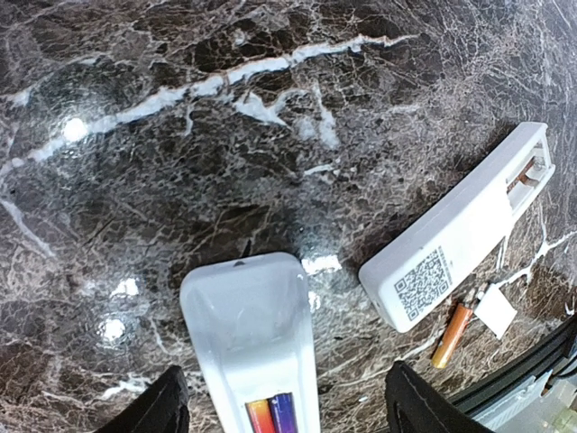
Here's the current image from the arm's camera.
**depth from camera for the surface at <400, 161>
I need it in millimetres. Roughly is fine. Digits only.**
132

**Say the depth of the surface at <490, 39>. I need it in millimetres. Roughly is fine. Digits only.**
132

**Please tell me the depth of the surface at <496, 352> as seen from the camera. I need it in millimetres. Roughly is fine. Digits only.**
197

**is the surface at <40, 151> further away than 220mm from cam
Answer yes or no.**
no

